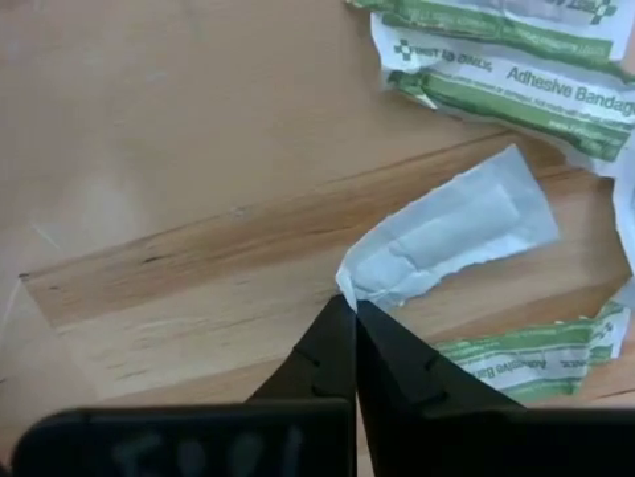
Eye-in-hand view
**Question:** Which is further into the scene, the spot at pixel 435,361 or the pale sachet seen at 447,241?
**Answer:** pale sachet seen at 447,241

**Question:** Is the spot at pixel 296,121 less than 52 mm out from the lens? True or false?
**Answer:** False

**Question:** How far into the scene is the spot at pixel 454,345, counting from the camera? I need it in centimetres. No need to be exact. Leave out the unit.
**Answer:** 11

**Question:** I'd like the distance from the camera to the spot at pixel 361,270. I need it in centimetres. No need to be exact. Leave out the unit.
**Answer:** 10

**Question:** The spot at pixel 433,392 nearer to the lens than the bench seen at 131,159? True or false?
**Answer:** True

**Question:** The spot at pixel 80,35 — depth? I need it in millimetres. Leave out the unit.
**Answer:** 85

